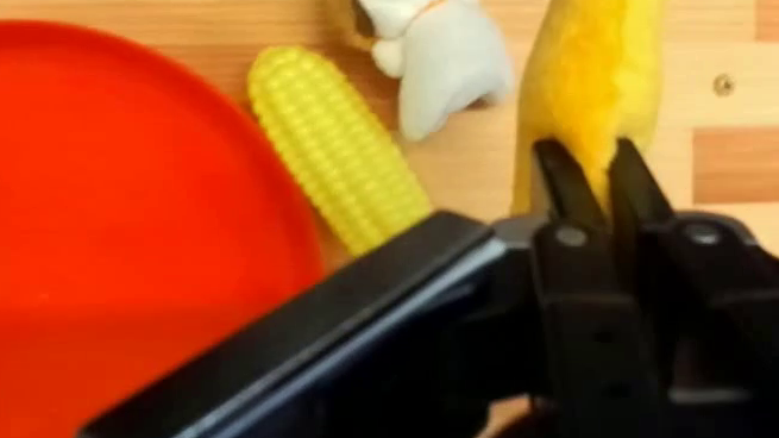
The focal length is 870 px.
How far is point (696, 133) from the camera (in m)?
0.318
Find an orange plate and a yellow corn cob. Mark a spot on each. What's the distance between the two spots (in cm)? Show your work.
Orange plate: at (17, 214), depth ≈ 28.1 cm
Yellow corn cob: at (334, 146), depth ≈ 26.9 cm
Difference in the image plane ≈ 10.6 cm
Depth difference = 28.1 − 26.9 = 1.2 cm
Total distance = √(difference in the image plane² + depth difference²) = √(10.6² + 1.2²) = 10.7 cm
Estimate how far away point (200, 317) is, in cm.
29.0
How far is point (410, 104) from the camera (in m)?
0.277
